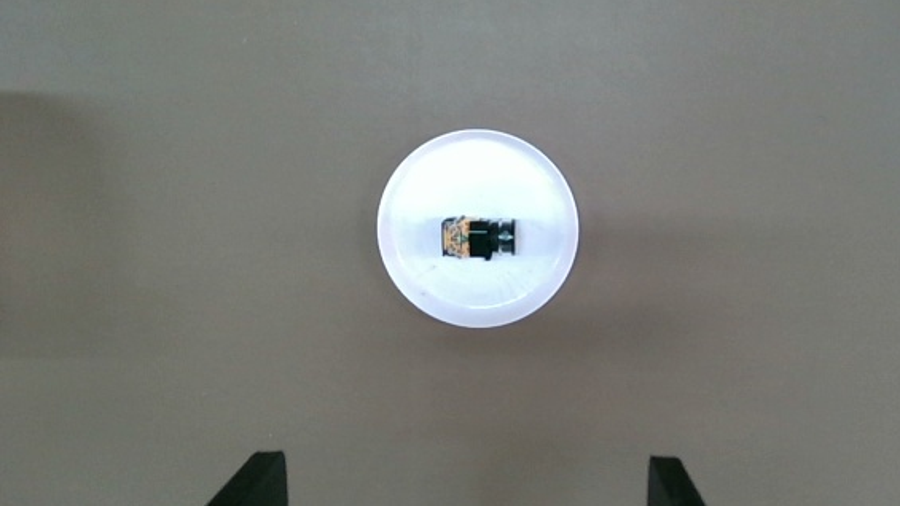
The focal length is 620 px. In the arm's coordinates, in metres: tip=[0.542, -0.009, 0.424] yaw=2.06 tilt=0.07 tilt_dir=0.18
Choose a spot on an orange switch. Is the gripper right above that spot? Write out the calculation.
Orange switch: at (481, 239)
Spot straight below the gripper: (506, 233)
Offset right in the image ≈ -0.022 m
Offset up in the image ≈ -0.004 m
Image right, in the arm's axes = (cos(yaw), sin(yaw)) = (cos(2.06), sin(2.06)) = (-0.470, 0.883)
Image up, in the arm's axes = (-sin(yaw), cos(yaw)) = (-0.883, -0.470)
Move = offset right * image right + offset up * image up = -0.022 * (-0.470, 0.883) + (-0.004) * (-0.883, -0.470) = (0.014, -0.018) m
New position = tip + move = (0.542, -0.009) + (0.014, -0.018) = (0.556, -0.027) m
Distance to move = sqrt(0.014^2 + (-0.018)^2) = 0.023 m
Lined up (within 0.02 m)? 0.023 >= 0.02, so no
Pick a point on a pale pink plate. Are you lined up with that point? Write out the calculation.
Pale pink plate: at (419, 282)
Spot straight below the gripper: (506, 233)
Offset right in the image ≈ -0.084 m
Offset up in the image ≈ -0.049 m
Image right, in the arm's axes = (cos(yaw), sin(yaw)) = (cos(2.06), sin(2.06)) = (-0.470, 0.883)
Image up, in the arm's axes = (-sin(yaw), cos(yaw)) = (-0.883, -0.470)
Move = offset right * image right + offset up * image up = -0.084 * (-0.470, 0.883) + (-0.049) * (-0.883, -0.470) = (0.083, -0.051) m
New position = tip + move = (0.542, -0.009) + (0.083, -0.051) = (0.625, -0.060) m
Distance to move = sqrt(0.083^2 + (-0.051)^2) = 0.097 m
Lined up (within 0.02 m)? 0.097 >= 0.02, so no
